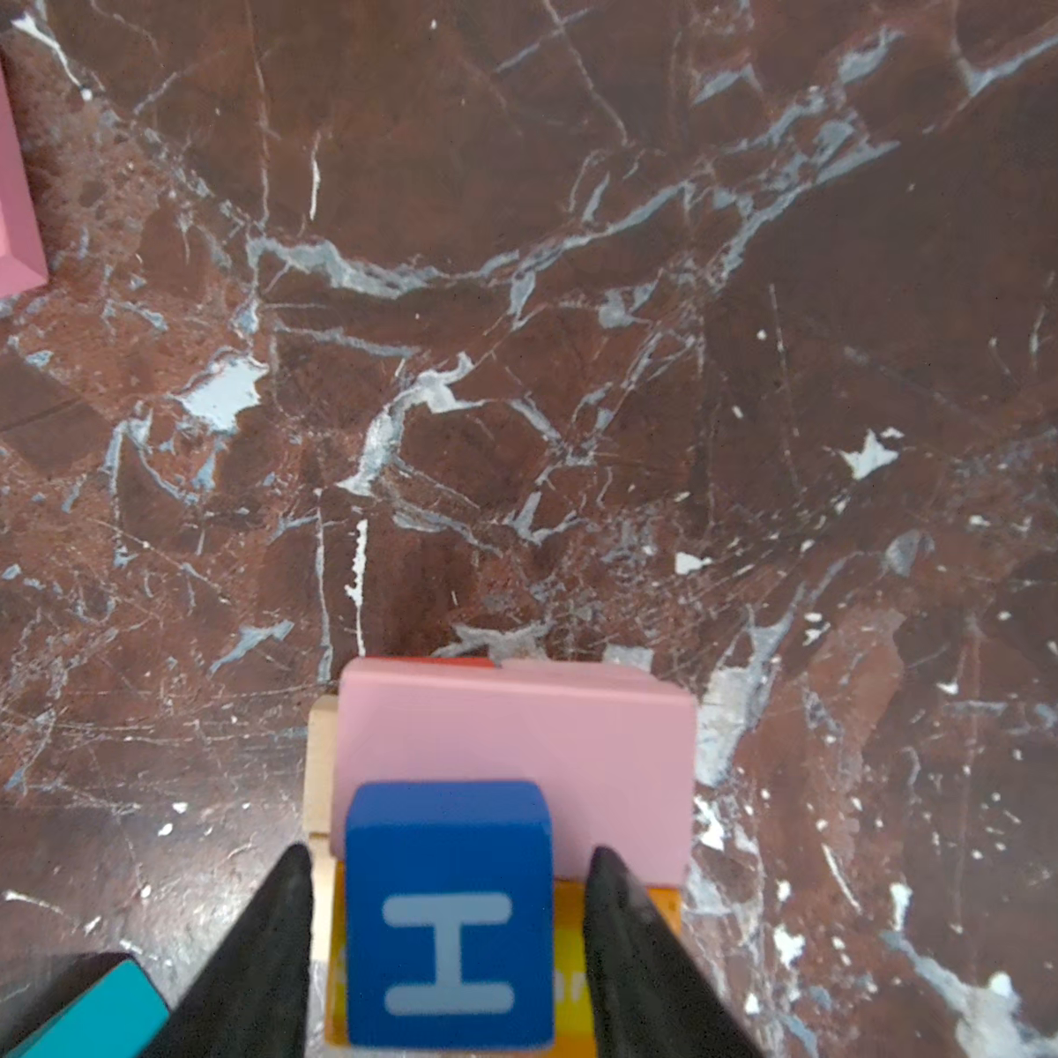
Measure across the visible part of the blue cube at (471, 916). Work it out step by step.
Actual span ≈ 2.9 cm
Endpoints: (346, 916), (553, 916)
Apparent span = 553 - 346 = 207 px
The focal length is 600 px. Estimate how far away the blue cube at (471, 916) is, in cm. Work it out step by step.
Distance from the camera = focal length * actual span / apparent span = 600 * 2.9 / 207 = 8.4 cm
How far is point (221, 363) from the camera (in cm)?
14.7
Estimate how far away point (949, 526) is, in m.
0.144
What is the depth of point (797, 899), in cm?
14.2
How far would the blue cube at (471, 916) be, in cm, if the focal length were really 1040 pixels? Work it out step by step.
Distance from the camera = focal length * actual span / apparent span = 1040 * 2.9 / 207 = 14.6 cm
